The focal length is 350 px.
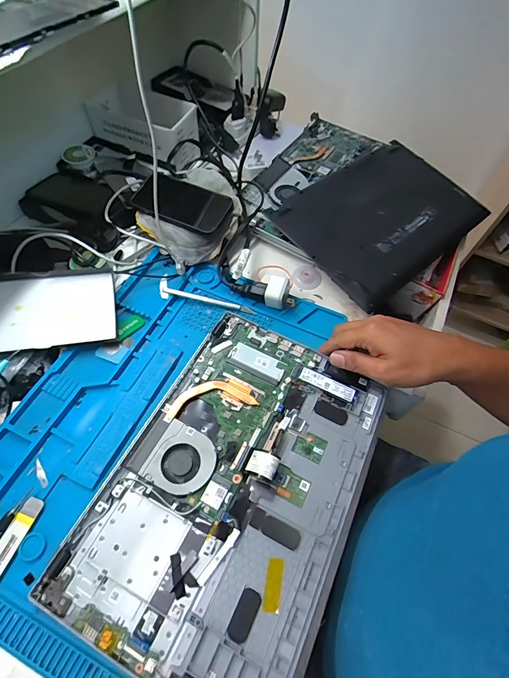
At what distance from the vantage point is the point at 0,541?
34.1 centimetres

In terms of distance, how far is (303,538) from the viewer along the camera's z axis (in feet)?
1.157

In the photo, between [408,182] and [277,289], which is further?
[408,182]

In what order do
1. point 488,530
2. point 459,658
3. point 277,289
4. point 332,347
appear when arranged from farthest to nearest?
1. point 277,289
2. point 332,347
3. point 488,530
4. point 459,658

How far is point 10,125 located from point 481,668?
0.825 meters

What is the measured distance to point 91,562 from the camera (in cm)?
33.3

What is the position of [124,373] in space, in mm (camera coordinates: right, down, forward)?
(-166, 44, 446)

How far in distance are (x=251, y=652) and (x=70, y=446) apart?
0.892 feet

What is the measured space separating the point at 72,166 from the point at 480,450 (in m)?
0.727

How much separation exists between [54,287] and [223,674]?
0.462 meters

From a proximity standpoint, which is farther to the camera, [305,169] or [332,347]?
[305,169]

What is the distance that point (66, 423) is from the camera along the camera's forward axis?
40.9 cm

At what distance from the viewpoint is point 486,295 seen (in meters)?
1.284

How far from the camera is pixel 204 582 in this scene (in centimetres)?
32.9

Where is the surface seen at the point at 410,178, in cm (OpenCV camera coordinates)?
(28.7, -29.5, 64.1)

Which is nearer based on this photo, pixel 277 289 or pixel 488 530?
pixel 488 530

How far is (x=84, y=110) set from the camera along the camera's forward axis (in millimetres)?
624

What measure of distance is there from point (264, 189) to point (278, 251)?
137mm

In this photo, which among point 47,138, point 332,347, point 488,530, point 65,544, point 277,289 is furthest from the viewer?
point 47,138

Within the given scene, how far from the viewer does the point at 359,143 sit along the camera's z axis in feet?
2.296

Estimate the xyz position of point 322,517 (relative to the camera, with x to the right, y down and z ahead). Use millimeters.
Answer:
(71, 186, 363)

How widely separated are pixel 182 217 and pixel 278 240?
152mm

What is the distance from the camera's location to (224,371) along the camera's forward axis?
1.442 feet
